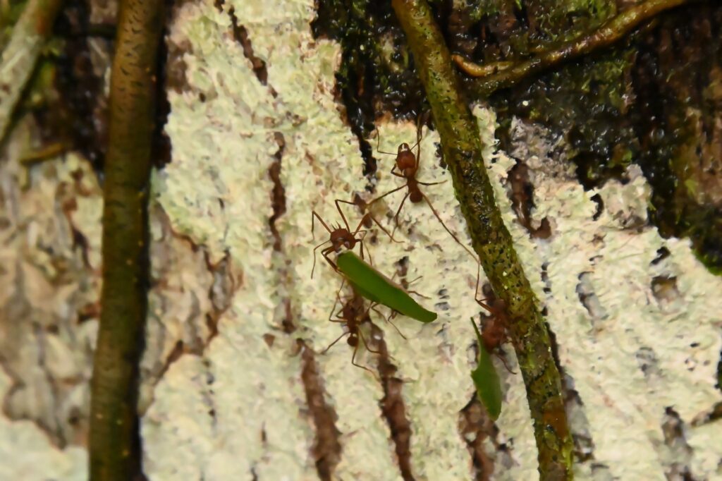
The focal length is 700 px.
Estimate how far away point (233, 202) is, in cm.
9.5
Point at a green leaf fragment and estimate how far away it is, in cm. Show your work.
Pixel: (486, 380)
Opposite edges: (472, 319), (494, 420)
Size in the image = √((494 - 472)² + (420 - 319)²) = 103 px
Actual size ≈ 1.3 cm
Depth = focal length × actual size / size in the image = 700 × 1.3 / 103 = 8.8 cm
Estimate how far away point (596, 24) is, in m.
0.081
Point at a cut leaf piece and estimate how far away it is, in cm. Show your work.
Pixel: (380, 288)
Opposite edges: (337, 258), (430, 321)
Size in the image = √((430 - 337)² + (321 - 258)²) = 112 px
Actual size ≈ 1.4 cm
Depth = focal length × actual size / size in the image = 700 × 1.4 / 112 = 8.7 cm
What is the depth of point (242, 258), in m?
0.097
